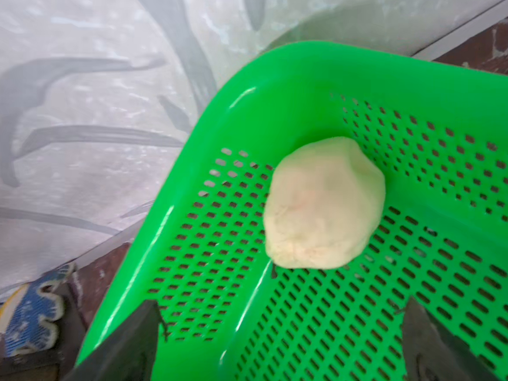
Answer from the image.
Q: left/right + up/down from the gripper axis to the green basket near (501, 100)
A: right: 7.4 cm, then up: 5.7 cm
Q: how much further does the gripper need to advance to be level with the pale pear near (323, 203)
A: 6.6 cm
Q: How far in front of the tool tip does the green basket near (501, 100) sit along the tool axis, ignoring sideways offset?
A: 3.2 cm
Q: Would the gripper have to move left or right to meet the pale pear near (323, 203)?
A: right
